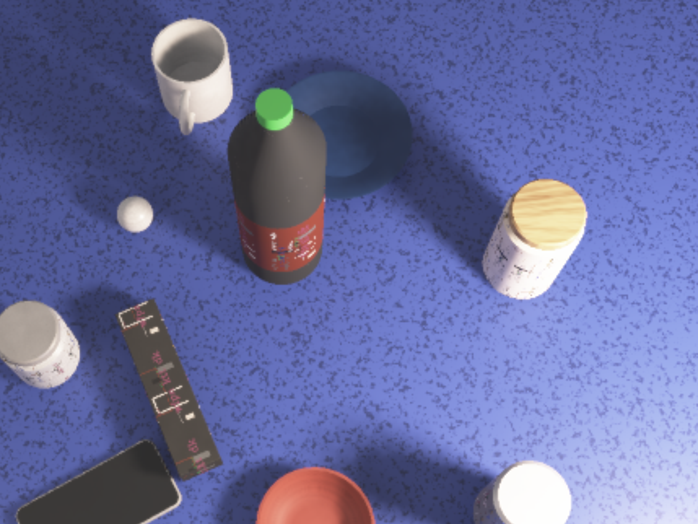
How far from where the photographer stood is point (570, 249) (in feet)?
3.235

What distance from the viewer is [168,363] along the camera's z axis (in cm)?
102.3

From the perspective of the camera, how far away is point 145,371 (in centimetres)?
101.9

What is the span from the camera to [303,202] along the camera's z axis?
0.915 metres

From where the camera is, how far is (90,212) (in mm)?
1119

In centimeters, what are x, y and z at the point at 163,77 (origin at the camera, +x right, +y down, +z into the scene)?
(-20.2, -20.2, 108.9)

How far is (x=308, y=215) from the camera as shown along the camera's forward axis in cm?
95.0

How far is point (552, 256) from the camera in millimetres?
983

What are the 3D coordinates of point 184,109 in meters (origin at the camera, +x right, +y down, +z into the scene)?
(-0.179, -0.166, 1.089)

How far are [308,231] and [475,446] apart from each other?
0.910 ft

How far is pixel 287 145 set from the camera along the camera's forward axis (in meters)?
0.850

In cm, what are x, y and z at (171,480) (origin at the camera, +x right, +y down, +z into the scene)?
(-17.9, 22.1, 100.8)

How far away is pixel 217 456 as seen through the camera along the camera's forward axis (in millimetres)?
992
